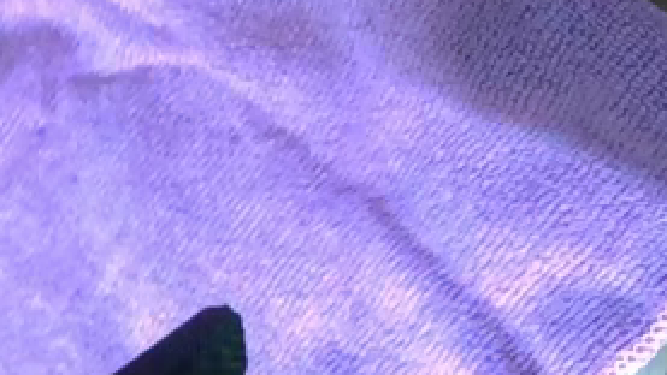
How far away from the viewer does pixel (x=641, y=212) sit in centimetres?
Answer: 15.3
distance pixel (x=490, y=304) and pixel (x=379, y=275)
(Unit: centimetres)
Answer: 2.9
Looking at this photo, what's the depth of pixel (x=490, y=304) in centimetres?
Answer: 17.9
